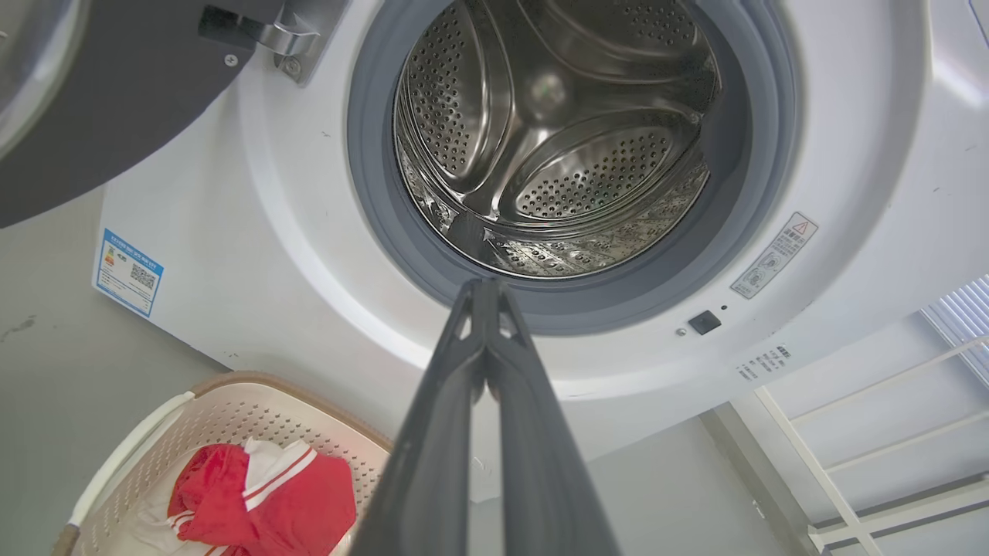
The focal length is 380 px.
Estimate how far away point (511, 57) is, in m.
0.60
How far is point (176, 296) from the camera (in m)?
0.42
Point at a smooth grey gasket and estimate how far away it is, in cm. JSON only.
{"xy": [592, 303], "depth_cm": 39.2}
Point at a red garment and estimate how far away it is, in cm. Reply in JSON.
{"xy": [263, 496], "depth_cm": 33.4}
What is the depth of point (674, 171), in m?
0.67
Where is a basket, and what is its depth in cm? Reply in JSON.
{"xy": [242, 406], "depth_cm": 40.1}
